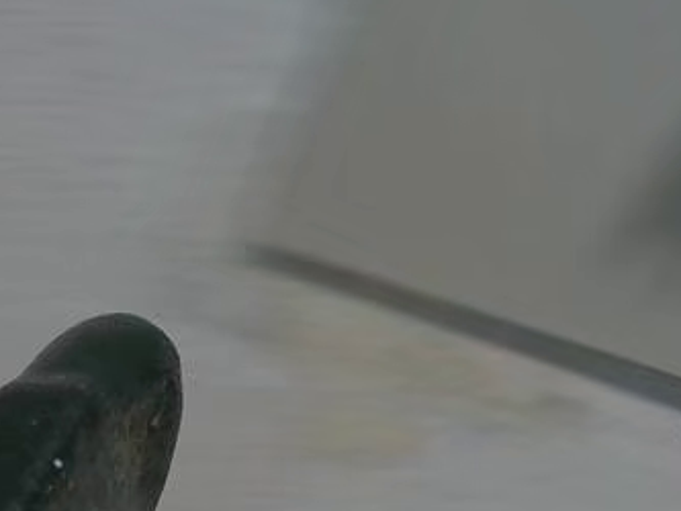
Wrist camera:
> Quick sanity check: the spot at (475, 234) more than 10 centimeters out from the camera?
yes
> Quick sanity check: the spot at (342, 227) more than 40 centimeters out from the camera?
no
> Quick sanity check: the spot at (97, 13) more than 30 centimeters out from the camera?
no
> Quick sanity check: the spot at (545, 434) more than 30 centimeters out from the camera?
no
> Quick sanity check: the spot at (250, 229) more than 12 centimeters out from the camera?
yes
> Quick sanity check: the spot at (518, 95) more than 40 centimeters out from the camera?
no
